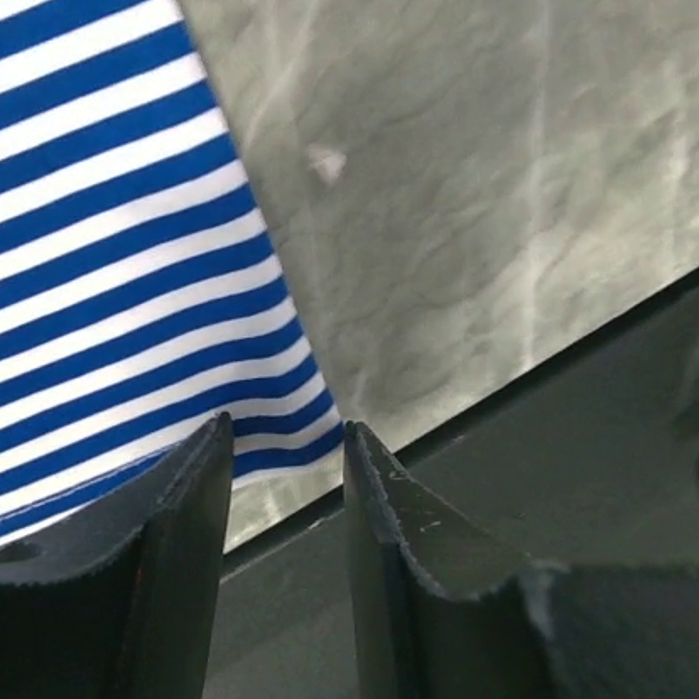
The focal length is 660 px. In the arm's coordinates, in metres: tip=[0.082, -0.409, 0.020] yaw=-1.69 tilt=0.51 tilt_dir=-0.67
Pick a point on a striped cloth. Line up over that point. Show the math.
Striped cloth: at (29, 274)
Where the gripper would land: (280, 420)
Gap right in the picture ≈ -0.049 m
Gap up in the picture ≈ 0.039 m
Picture right, in the arm's axes = (cos(yaw), sin(yaw)) = (cos(-1.69), sin(-1.69)) = (-0.119, -0.993)
Picture up, in the arm's axes = (-sin(yaw), cos(yaw)) = (0.993, -0.119)
Move = gap right × picture right + gap up × picture up = -0.049 × (-0.119, -0.993) + 0.039 × (0.993, -0.119) = (0.045, 0.044) m
Target = tip + move = (0.082, -0.409) + (0.045, 0.044) = (0.127, -0.365) m
Length of the move = √(0.045² + 0.044²) = 0.063 m
Already lined up (within 0.02 m)? 0.063 ≥ 0.02, so no
